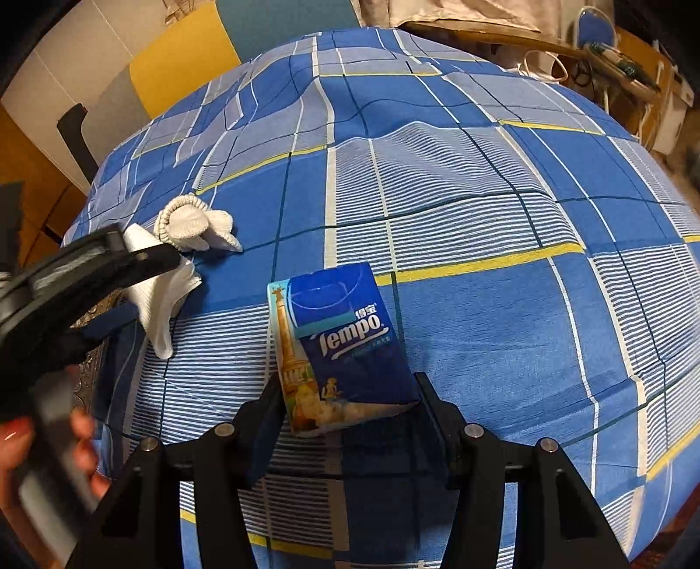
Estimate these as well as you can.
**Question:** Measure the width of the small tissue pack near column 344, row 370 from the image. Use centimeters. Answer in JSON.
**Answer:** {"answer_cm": 4.9}

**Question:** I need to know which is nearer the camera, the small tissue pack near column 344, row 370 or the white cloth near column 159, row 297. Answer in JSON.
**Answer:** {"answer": "small tissue pack"}

